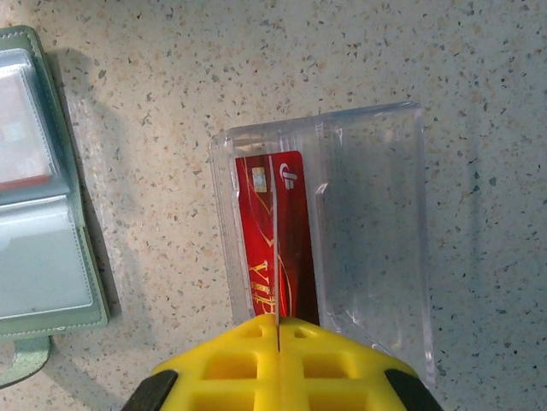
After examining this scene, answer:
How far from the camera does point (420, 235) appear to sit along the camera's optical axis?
176 mm

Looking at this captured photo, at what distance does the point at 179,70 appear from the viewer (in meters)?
0.167

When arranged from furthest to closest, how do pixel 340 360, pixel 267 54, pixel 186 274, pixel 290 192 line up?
pixel 186 274 > pixel 267 54 > pixel 290 192 > pixel 340 360

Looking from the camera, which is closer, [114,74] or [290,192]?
[290,192]

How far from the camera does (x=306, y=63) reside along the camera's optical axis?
164mm

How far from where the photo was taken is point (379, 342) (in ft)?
0.606

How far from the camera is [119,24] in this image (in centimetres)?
16.5

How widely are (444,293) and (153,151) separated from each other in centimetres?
17.3

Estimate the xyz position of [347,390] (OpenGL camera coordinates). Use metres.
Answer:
(0.013, -0.031, -0.057)

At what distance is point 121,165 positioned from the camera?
17.6 cm

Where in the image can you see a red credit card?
(261, 231)

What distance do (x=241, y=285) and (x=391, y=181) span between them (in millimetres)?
98

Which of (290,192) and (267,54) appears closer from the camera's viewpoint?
(290,192)

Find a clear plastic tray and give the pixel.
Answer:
(376, 223)

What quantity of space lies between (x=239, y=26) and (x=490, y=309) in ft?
0.651

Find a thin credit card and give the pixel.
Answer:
(278, 257)

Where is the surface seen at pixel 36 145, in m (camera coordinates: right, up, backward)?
(-0.118, 0.032, -0.164)

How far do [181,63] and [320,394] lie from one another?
161mm

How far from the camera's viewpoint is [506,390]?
0.618ft

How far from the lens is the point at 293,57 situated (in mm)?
164
